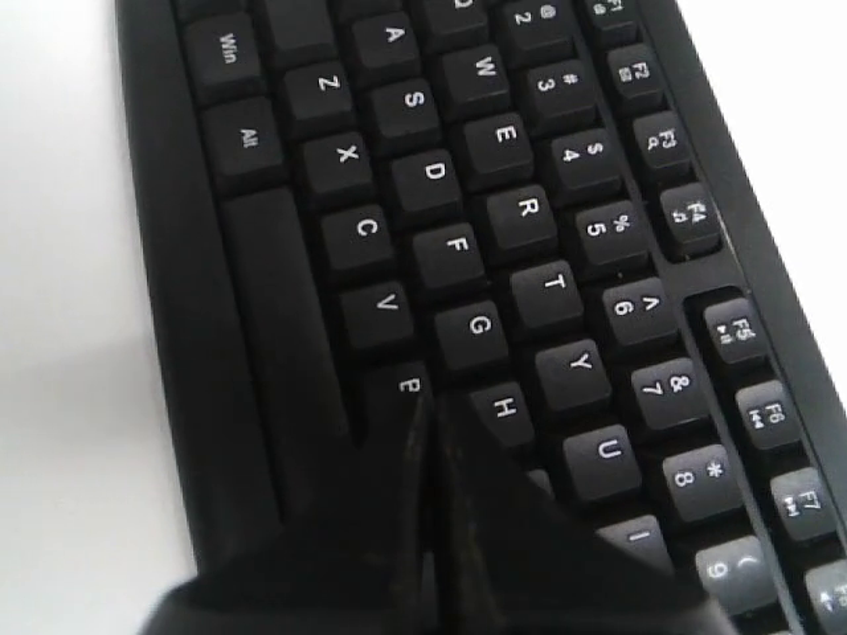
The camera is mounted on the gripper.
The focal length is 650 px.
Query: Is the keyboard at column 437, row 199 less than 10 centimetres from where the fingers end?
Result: yep
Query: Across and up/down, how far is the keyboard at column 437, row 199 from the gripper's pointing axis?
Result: right 0.2 centimetres, up 4.1 centimetres
